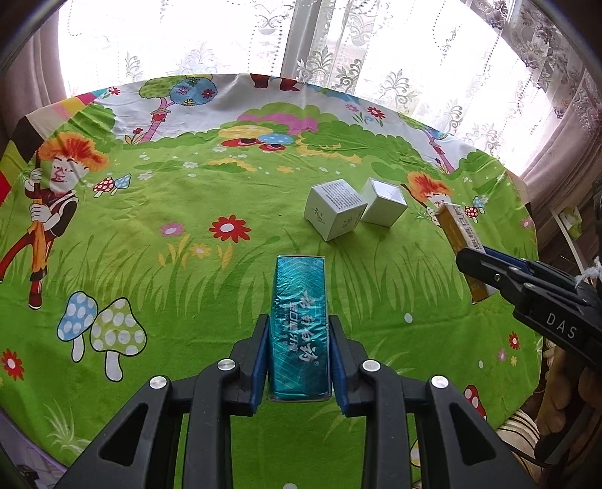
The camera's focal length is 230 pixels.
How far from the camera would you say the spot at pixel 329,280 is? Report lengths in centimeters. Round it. It's about 20 centimeters away.
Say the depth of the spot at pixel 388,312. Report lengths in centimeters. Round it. Roughly 20 centimeters from the viewpoint.
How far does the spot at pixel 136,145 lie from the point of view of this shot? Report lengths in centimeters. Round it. Somewhere near 27 centimeters.
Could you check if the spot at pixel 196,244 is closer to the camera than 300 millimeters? Yes.
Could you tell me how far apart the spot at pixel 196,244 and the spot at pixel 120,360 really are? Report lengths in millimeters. Roughly 123 millimeters.
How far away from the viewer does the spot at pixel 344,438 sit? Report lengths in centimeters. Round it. Roughly 13 centimeters.
